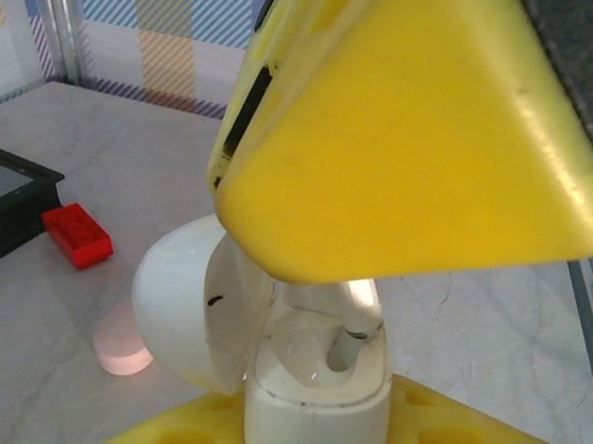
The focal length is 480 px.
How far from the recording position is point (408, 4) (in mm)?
35

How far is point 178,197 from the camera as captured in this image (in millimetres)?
494

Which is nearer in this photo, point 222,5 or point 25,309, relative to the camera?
point 25,309

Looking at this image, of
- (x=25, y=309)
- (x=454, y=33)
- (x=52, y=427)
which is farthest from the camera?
(x=25, y=309)

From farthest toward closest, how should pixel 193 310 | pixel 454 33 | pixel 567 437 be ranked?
pixel 567 437, pixel 193 310, pixel 454 33

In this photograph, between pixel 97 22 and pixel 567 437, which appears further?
pixel 97 22

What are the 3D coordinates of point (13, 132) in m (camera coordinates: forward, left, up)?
(0.575, 0.337, 0.107)

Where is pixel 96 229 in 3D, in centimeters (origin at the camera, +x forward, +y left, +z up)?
(40.3, 16.8, -0.7)

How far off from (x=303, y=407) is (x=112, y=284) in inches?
14.37

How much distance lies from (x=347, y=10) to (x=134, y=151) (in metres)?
0.560

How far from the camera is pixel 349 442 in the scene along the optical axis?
56 millimetres

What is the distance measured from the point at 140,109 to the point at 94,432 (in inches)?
18.71

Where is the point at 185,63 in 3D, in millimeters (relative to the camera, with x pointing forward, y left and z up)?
(712, 164, 236)

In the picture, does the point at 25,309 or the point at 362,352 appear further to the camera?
the point at 25,309

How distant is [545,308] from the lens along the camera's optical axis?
40.8 cm

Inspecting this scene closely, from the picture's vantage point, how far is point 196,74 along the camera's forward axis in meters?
0.717

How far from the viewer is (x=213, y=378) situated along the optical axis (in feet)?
0.209

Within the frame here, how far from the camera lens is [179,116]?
0.648 m

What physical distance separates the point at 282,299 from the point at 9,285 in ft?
1.255

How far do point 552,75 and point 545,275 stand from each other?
18.40 inches

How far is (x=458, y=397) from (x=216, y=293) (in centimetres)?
31.4

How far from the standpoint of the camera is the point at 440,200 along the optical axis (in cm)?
4.4

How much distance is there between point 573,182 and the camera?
0.039m
